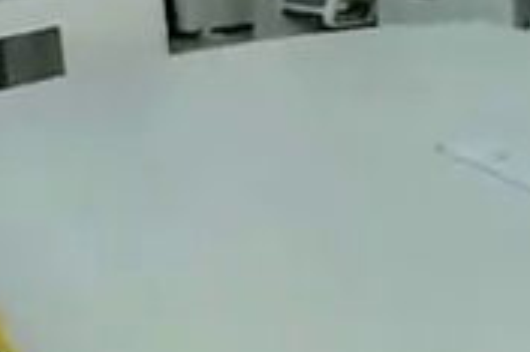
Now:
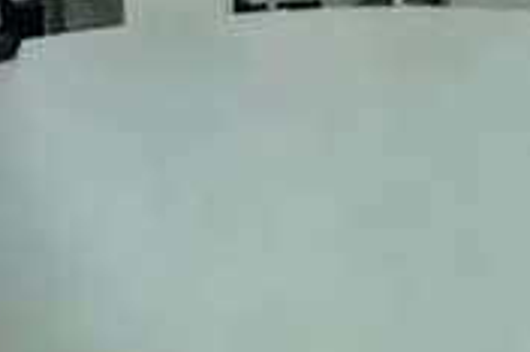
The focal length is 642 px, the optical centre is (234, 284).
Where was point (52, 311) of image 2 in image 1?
[47, 322]
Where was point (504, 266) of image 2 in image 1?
[399, 258]
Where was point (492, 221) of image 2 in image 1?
[391, 223]
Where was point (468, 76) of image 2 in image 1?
[380, 97]
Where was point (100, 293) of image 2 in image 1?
[82, 306]
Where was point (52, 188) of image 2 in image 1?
[30, 228]
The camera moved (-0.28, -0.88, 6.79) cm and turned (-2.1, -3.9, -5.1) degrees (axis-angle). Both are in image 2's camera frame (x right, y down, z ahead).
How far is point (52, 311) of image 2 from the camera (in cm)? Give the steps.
Match in image 1: (47, 322)
Lens distortion: too large to triangulate
Estimated depth ~ 21.0 cm
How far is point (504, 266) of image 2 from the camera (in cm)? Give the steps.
Match in image 1: (399, 258)
Lens distortion: too large to triangulate
Estimated depth ~ 24.3 cm
